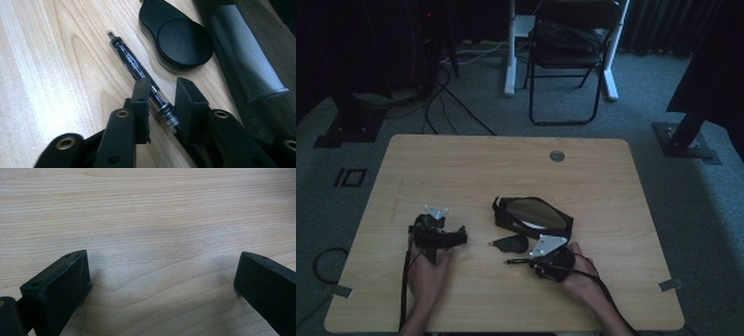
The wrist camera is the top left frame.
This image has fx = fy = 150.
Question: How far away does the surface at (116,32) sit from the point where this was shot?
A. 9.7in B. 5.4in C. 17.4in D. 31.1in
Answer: B. 5.4in

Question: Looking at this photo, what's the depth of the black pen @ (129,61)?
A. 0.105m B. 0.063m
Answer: A. 0.105m

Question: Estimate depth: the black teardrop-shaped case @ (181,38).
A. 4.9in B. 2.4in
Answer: A. 4.9in

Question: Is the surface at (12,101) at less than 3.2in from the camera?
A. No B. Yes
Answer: A. No

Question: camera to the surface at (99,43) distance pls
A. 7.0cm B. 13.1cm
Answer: B. 13.1cm

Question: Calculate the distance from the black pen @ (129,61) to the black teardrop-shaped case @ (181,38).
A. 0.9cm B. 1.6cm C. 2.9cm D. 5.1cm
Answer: D. 5.1cm

